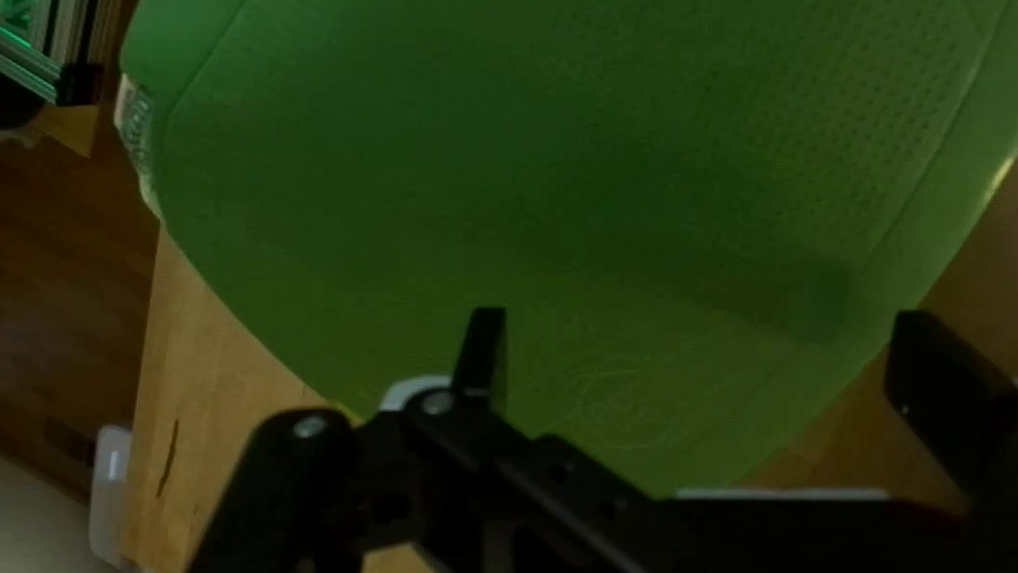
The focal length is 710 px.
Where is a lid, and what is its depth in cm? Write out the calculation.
Location: (567, 118)
Edge pixels: (145, 198), (988, 198)
Size in the image = 988 - 145 = 843 px
Real size: about 21.7 cm
Depth = focal length * real size / size in the image = 710 * 21.7 / 843 = 18.3 cm
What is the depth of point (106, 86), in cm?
64.3
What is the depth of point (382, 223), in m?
0.188
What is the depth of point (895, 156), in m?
0.158
